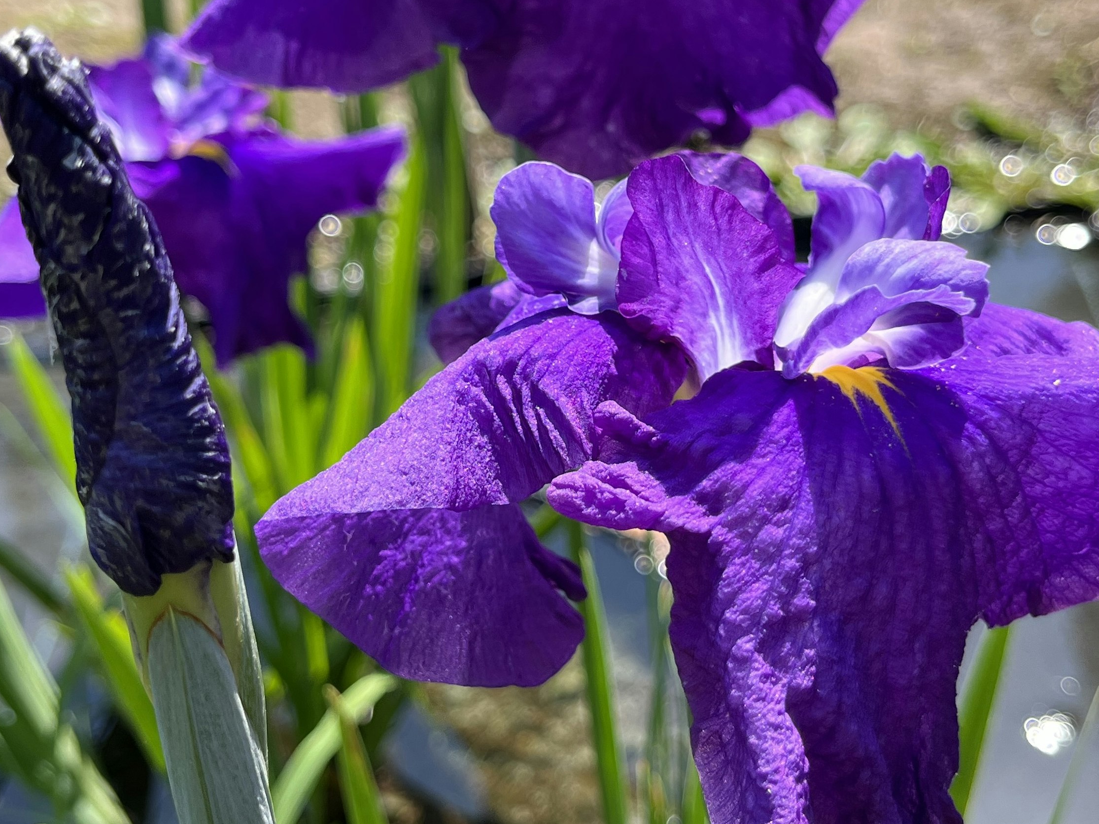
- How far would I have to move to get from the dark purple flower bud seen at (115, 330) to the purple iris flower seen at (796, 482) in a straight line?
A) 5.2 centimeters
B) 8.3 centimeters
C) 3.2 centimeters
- B
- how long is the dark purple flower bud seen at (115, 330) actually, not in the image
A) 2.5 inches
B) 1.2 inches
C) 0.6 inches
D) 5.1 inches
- A
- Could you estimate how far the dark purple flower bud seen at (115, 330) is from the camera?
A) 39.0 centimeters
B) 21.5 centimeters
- B
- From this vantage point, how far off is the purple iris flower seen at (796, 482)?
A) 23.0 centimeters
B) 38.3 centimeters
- A
